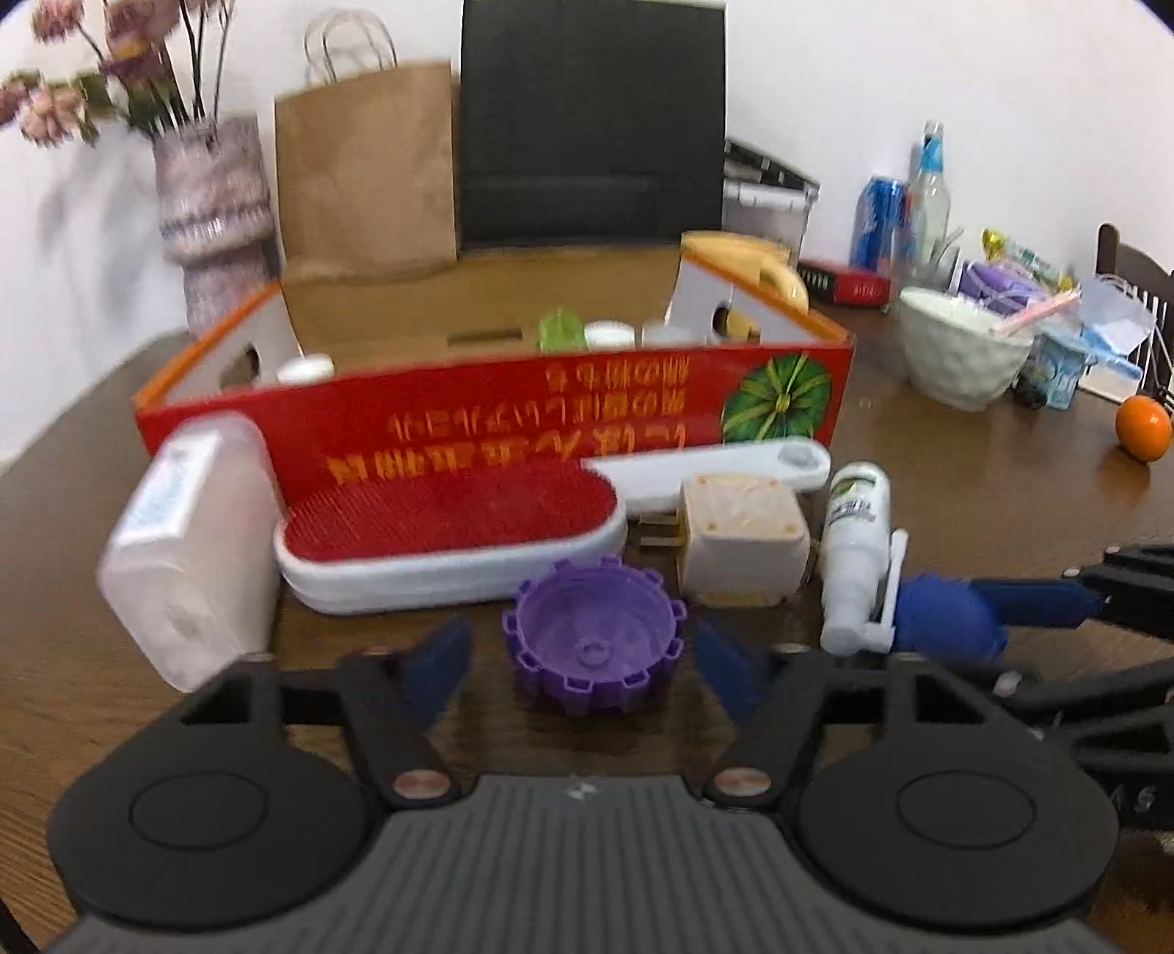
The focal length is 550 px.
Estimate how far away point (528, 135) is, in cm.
43.0
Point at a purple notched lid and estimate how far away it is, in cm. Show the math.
Position in the image: (593, 637)
Edges: (507, 641), (676, 630)
Size in the image = sqrt((676 - 507)^2 + (641 - 630)^2) = 169 px
Actual size: about 4.8 cm
Distance from the camera = focal length * actual size / size in the image = 550 * 4.8 / 169 = 15.6 cm
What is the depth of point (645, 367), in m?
0.214
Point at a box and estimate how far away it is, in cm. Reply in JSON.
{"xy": [446, 382], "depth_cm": 20.0}
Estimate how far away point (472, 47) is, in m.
0.376
